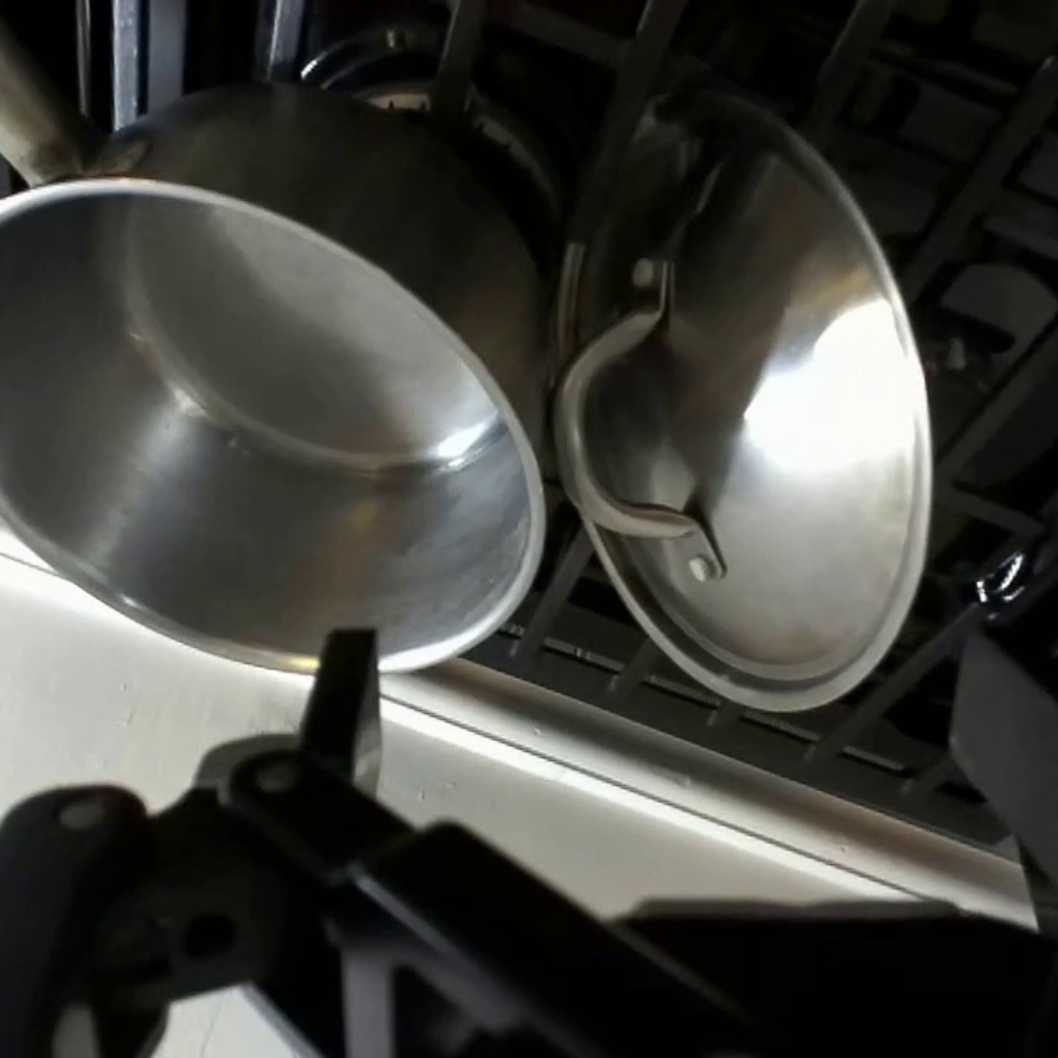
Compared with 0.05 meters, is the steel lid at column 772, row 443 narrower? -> No.
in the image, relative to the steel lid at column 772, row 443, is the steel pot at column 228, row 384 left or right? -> left
